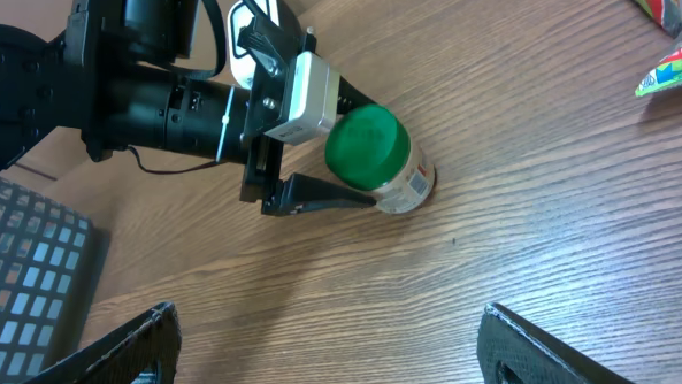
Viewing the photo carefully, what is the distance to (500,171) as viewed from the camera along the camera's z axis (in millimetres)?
311

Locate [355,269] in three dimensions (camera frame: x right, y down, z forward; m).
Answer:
(0.013, 0.072, 0.348)

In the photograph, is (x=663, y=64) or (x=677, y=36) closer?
(x=663, y=64)

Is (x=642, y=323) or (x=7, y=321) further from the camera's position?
(x=7, y=321)

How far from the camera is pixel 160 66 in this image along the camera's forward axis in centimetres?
24.6

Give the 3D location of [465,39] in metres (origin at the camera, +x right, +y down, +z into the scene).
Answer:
(0.128, -0.157, 0.386)

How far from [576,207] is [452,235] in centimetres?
9.0

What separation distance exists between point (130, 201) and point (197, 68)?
0.27 metres

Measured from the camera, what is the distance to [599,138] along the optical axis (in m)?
0.28

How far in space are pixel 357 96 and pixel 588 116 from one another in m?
0.18

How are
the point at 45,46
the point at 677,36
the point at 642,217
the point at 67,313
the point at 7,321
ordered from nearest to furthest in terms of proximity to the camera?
the point at 45,46 → the point at 642,217 → the point at 677,36 → the point at 7,321 → the point at 67,313

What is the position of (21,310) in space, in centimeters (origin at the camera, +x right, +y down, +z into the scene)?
(-43.3, 16.1, 48.7)

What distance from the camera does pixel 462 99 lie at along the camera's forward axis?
1.175 ft

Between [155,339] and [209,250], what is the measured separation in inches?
16.32

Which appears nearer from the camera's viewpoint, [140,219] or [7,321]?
[7,321]

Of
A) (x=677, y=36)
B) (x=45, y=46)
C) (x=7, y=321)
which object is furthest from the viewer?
(x=7, y=321)

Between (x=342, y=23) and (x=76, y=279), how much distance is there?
555 millimetres

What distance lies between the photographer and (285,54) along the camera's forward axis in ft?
0.65

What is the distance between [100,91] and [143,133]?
35mm

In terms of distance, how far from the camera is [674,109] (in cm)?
26.3

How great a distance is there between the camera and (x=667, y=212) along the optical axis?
0.796 ft

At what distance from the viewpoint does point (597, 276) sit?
0.816ft

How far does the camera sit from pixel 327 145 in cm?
31.3
